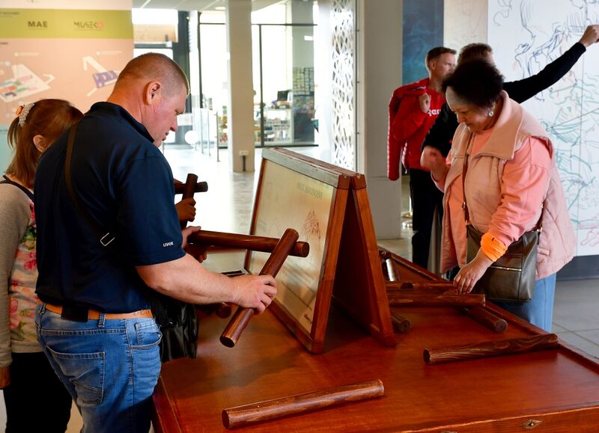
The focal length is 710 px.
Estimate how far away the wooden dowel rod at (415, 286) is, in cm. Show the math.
Edges: (386, 285), (452, 286)
Real span: about 20.5 cm
Span in pixels = sqrt((452 - 386)^2 + (286 - 285)^2) = 66 px
Depth = focal length * real span / span in pixels = 710 * 20.5 / 66 = 220.5 cm
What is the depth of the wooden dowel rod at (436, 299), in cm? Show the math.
Edges: (388, 299), (485, 299)
Real span: about 27.6 cm
Span in pixels = 485 - 388 = 97 px
Depth = focal length * real span / span in pixels = 710 * 27.6 / 97 = 202.0 cm
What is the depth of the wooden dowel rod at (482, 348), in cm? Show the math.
Edges: (423, 357), (558, 340)
Real span: about 31.8 cm
Span in pixels = sqrt((558 - 423)^2 + (357 - 340)^2) = 136 px
Depth = focal length * real span / span in pixels = 710 * 31.8 / 136 = 166.0 cm
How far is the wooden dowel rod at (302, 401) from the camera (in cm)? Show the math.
Edges: (222, 420), (383, 386)
Real span: about 32.2 cm
Span in pixels = sqrt((383 - 222)^2 + (420 - 386)^2) = 165 px
Depth = focal length * real span / span in pixels = 710 * 32.2 / 165 = 138.6 cm
